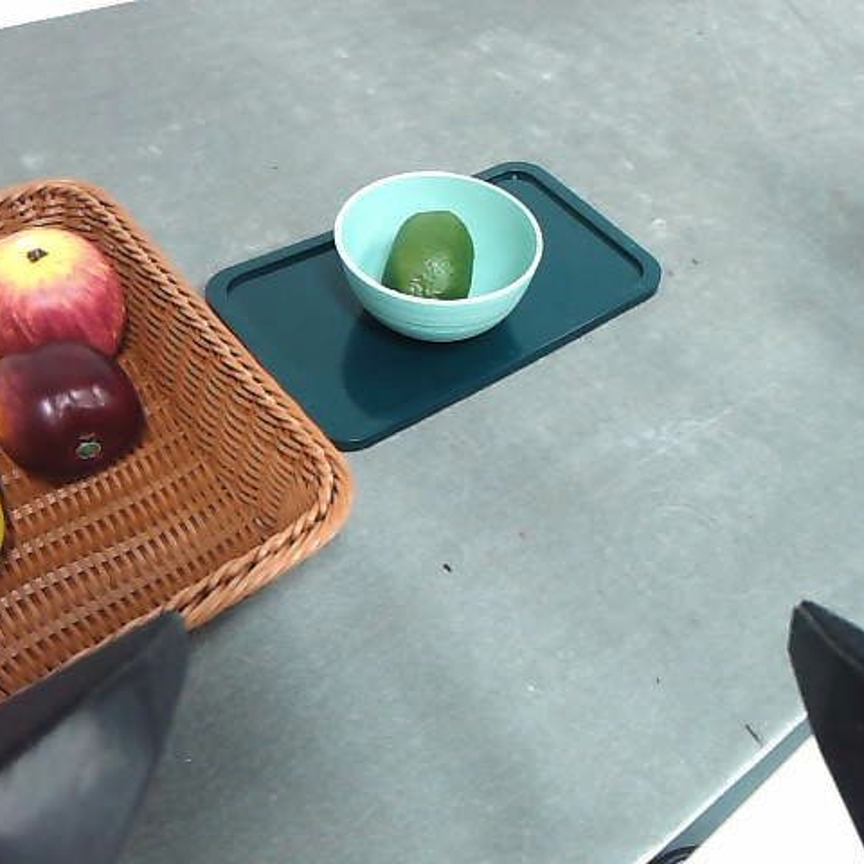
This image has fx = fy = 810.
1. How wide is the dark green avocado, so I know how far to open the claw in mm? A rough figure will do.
~49 mm.
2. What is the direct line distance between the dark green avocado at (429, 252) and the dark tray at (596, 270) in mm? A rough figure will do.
~128 mm.
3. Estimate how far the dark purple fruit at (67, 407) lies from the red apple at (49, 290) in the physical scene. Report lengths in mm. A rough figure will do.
~67 mm.
